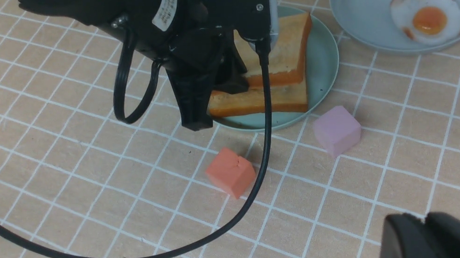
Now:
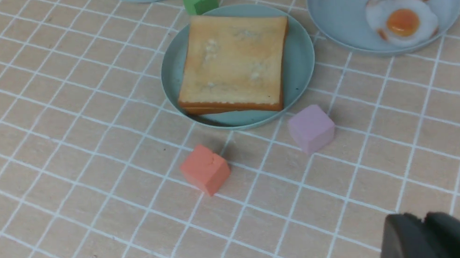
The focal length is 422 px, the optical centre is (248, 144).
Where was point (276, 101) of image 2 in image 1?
[301, 102]
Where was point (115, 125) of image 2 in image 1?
[142, 129]
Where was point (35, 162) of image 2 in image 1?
[65, 165]
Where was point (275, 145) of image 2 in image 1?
[300, 147]
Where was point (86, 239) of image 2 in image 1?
[115, 241]
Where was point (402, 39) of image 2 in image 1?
[429, 37]
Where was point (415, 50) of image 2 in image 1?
[443, 48]
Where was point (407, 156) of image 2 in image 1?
[436, 157]
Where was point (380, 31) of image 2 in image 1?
[406, 29]
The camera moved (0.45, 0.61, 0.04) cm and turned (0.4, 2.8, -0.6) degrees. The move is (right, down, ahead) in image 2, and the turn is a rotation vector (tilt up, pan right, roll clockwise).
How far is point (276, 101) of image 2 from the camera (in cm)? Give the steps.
Same point in image 1: (301, 102)
Lens distortion: small
Without the rotation = (301, 102) rotated by (-0.4, -2.8, 0.6) degrees = (281, 106)
Disparity in x = 281 - 276 = 5 px, too small to triangulate
Depth by eye: about 45.0 cm
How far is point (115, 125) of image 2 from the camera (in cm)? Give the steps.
Same point in image 1: (142, 129)
Lens distortion: small
Without the rotation = (142, 129) rotated by (-0.4, -2.8, 0.6) degrees = (120, 131)
Disparity in y = 131 - 125 = 6 px, too small to triangulate
Depth by eye: about 51.8 cm
